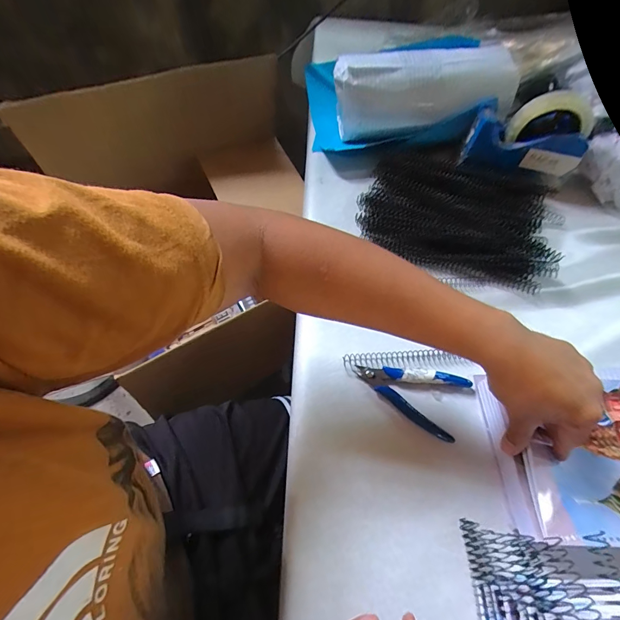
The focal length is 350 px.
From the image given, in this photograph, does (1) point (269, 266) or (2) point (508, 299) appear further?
(2) point (508, 299)

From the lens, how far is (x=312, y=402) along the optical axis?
36.7 centimetres

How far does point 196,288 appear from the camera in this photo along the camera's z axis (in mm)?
206

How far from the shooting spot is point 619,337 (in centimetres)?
41.3

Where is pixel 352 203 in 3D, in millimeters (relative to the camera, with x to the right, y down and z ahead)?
(60, -149, 486)

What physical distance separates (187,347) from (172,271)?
1.192 ft

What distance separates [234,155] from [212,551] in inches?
26.57

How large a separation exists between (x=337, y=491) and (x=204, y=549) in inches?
7.07

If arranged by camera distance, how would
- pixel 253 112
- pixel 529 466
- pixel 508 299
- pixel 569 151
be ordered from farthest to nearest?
pixel 253 112, pixel 569 151, pixel 508 299, pixel 529 466

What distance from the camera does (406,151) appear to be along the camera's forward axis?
1.673ft

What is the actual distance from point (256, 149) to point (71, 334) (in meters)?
0.649

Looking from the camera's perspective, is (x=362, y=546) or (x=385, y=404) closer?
(x=362, y=546)

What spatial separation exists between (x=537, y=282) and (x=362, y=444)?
0.308 m

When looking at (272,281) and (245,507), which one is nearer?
(272,281)

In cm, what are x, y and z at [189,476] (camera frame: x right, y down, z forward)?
(-14.7, 20.6, 42.9)

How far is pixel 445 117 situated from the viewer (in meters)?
0.502

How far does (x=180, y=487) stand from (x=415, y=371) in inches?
12.11

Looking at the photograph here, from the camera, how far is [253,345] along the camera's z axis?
0.511 meters

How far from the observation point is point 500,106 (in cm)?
48.6

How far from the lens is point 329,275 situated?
0.808 ft

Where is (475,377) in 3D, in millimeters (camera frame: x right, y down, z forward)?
(184, 75, 377)

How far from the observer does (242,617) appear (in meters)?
0.372

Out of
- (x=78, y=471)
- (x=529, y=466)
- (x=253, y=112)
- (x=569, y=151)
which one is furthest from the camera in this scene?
(x=253, y=112)
